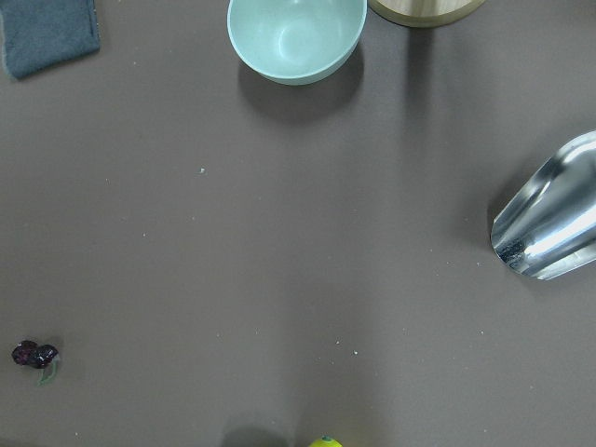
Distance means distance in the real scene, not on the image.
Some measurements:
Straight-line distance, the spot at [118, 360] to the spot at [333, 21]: 42 cm.
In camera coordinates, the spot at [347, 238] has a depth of 43 cm.
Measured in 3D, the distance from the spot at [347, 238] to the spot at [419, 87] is 17 cm.
